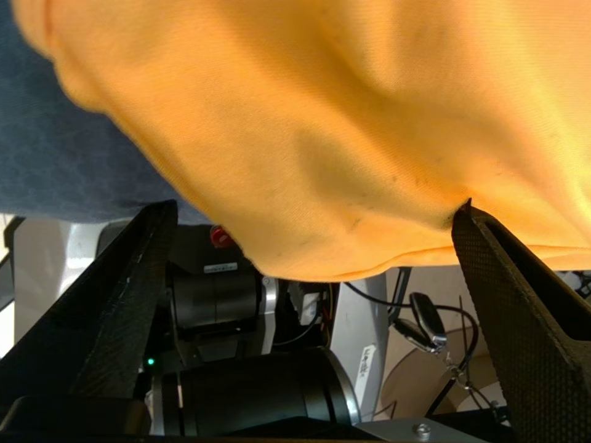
In this image, the depth of the spot at (232, 293) is roughly 560 mm.
In this image, the depth of the spot at (194, 275) is roughly 521 mm.
In this image, the depth of the spot at (369, 375) is roughly 646 mm.
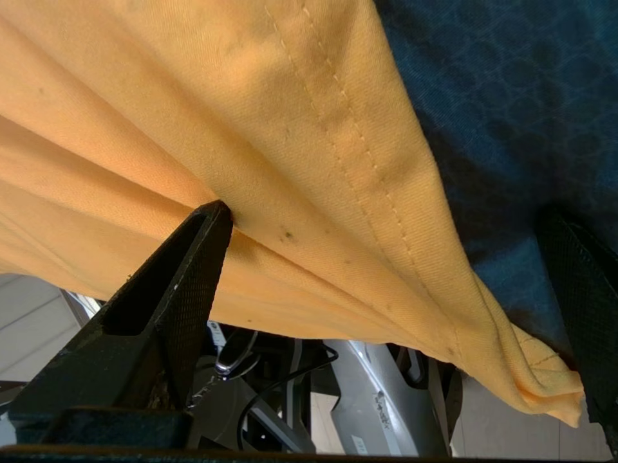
In this image, the depth of the spot at (24, 321) is roughly 1363 mm.
In this image, the depth of the spot at (104, 375) is roughly 72 mm.
In this image, the depth of the spot at (26, 294) is roughly 1357 mm.
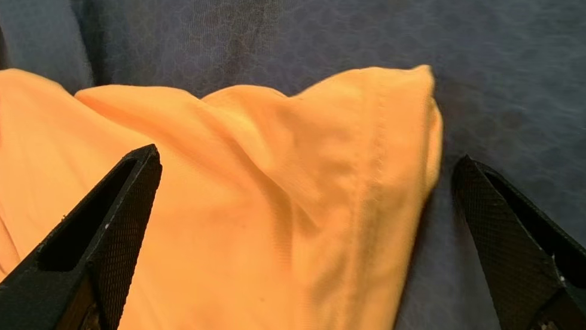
In this image, the depth of the spot at (506, 138) is roughly 125 mm.
In this image, the depth of the spot at (327, 175) is roughly 130 mm.
In this image, the depth of the spot at (226, 279) is roughly 155 mm.
